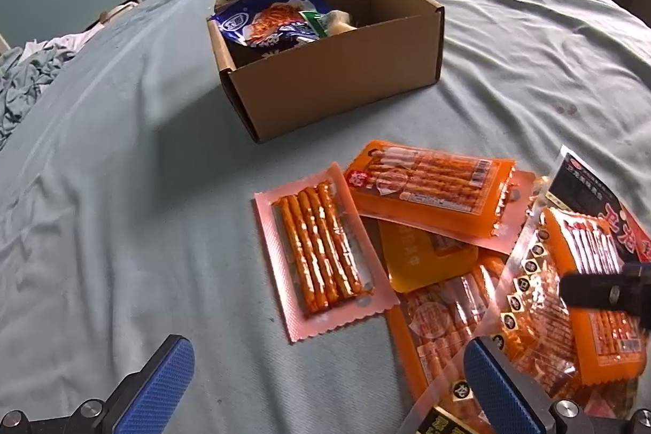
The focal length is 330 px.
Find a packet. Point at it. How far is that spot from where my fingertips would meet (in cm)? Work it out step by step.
Where the fingertips would meet: at (329, 327), depth ~ 13.1 cm
Packet: at (332, 281), depth ~ 19.5 cm
Ahead = object depth - fingertip depth = 19.5 - 13.1 = 6.4 cm
Right of the fingertips ~ 0.1 cm
Down from the fingertips ~ -1.1 cm
Total distance = sqrt(ahead**2 + right**2 + down**2) = sqrt(6.4**2 + 0.1**2 + (-1.1)**2) = 6.5 cm
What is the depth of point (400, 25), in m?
0.20
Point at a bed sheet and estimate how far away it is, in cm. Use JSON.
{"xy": [109, 232], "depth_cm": 24.9}
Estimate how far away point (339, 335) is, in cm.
18.3
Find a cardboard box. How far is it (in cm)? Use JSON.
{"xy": [302, 85], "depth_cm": 22.0}
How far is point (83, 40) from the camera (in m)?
0.62
